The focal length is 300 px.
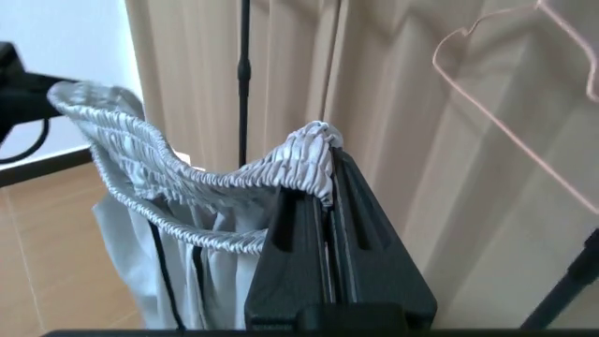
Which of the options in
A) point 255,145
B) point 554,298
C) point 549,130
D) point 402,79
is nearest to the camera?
point 554,298

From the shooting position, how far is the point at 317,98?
0.794m

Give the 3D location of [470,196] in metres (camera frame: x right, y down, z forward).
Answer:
(0.355, 0.057, 0.620)

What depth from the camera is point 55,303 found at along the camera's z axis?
1076 millimetres

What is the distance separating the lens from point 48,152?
1.701 meters

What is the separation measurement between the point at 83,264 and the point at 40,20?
1.168 m

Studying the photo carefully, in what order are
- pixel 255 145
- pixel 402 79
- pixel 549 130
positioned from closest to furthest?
pixel 549 130 → pixel 402 79 → pixel 255 145

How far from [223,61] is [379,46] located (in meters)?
0.627

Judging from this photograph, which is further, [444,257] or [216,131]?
[216,131]

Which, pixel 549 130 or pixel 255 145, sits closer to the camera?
pixel 549 130

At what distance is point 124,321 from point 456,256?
1081 millimetres

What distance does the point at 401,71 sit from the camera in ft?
2.014

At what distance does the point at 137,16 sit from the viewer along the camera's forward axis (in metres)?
1.495

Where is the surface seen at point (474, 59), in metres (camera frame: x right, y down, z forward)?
(0.305, -0.189, 0.519)

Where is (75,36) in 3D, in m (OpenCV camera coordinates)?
(-1.144, -0.681, 1.537)

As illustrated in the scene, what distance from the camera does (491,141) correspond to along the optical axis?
21.57 inches

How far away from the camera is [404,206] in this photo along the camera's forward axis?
0.763 metres

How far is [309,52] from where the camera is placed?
0.827 metres

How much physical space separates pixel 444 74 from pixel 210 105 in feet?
3.160

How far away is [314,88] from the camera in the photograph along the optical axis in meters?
0.828

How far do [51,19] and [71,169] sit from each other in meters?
0.803

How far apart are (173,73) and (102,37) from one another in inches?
22.22

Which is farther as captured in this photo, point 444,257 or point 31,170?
point 31,170
